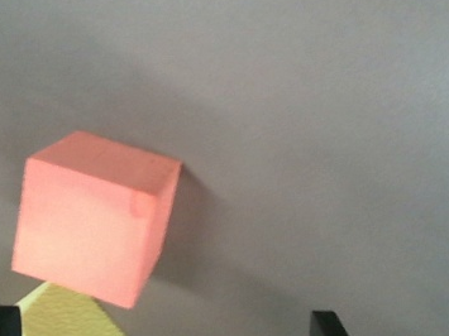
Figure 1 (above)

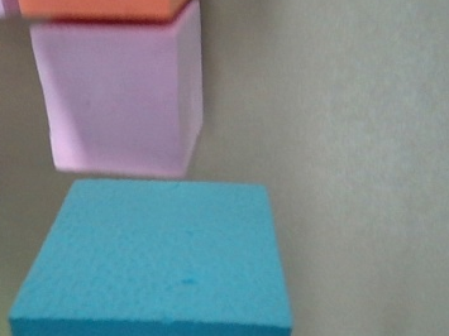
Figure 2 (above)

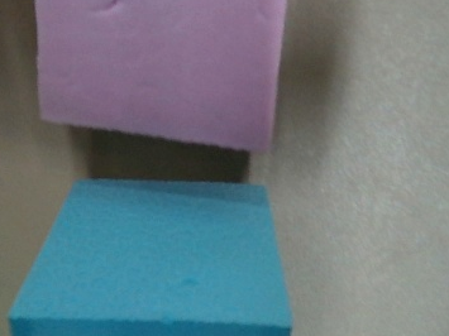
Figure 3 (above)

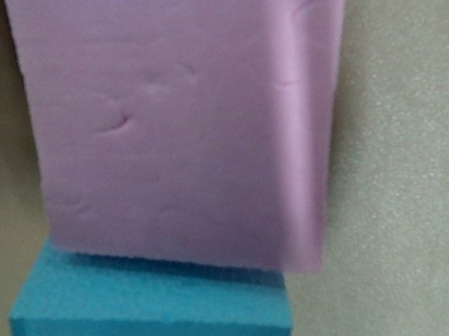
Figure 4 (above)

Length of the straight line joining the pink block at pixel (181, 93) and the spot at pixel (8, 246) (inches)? 5.1 inches
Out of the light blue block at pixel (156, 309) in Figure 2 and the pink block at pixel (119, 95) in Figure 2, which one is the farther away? The pink block
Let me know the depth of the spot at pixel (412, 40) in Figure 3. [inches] 6.2 inches
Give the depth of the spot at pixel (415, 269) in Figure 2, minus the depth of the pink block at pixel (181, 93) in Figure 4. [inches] 8.1 inches
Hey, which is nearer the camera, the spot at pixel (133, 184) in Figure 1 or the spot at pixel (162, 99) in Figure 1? The spot at pixel (133, 184) in Figure 1
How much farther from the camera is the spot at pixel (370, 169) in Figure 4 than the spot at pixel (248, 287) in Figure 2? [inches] 1.6 inches
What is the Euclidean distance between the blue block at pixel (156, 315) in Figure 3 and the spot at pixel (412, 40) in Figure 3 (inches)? 4.6 inches
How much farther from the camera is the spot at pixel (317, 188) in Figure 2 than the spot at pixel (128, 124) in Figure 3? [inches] 6.0 inches
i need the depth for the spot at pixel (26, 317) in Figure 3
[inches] 3.9 inches
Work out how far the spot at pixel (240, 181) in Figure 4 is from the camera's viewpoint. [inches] 3.7 inches
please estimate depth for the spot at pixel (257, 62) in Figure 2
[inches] 9.5 inches
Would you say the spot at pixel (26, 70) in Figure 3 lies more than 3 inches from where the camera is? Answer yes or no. Yes
